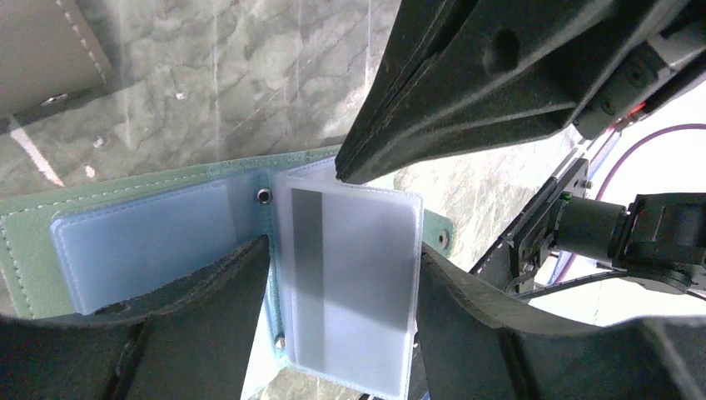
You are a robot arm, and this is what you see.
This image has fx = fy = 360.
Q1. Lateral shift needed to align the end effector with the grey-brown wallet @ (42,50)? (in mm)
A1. 66 mm to the left.

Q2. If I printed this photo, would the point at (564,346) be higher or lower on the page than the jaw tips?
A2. Lower.

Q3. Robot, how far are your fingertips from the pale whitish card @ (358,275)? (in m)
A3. Approximately 0.019 m.

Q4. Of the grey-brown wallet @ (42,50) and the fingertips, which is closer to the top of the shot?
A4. The grey-brown wallet @ (42,50).

